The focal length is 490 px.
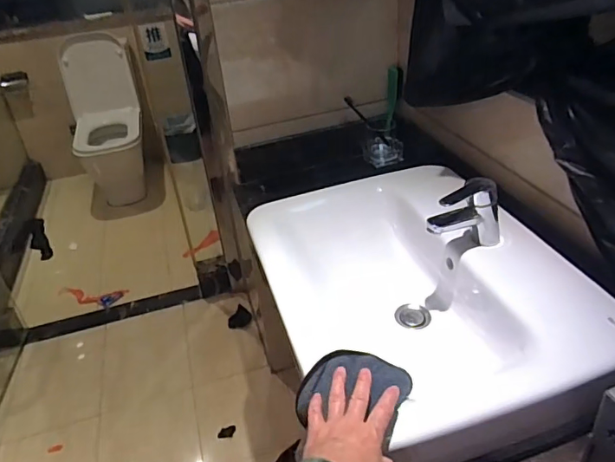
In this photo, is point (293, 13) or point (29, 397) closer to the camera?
point (293, 13)

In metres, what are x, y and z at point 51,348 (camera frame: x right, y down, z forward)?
(-0.955, 0.434, 1.834)

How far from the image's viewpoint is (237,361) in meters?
1.732

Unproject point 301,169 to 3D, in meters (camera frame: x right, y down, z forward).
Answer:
(-0.015, -0.162, 1.257)

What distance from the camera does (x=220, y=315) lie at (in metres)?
1.912

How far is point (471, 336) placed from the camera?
82.1cm

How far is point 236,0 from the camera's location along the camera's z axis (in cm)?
102.9

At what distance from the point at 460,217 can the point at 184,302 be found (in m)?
1.422

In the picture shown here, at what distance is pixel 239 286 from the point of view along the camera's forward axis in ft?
6.573

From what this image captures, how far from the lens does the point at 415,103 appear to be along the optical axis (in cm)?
102.4

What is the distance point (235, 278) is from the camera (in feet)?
6.578

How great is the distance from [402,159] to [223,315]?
1.003 meters

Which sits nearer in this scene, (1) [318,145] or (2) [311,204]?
(2) [311,204]

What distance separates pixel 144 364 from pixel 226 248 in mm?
523

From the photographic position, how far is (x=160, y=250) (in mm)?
2247

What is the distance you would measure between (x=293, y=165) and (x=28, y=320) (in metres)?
1.361

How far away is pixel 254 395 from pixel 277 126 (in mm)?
902

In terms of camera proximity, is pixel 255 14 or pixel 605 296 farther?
pixel 255 14

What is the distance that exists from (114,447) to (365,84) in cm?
127.8

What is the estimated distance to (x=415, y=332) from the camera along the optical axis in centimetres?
87.4

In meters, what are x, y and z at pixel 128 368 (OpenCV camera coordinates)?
(-0.622, 0.473, 1.719)

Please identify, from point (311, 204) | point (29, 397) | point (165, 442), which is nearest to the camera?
point (311, 204)

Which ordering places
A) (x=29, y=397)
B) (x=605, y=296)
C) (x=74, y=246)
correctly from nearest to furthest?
1. (x=605, y=296)
2. (x=29, y=397)
3. (x=74, y=246)
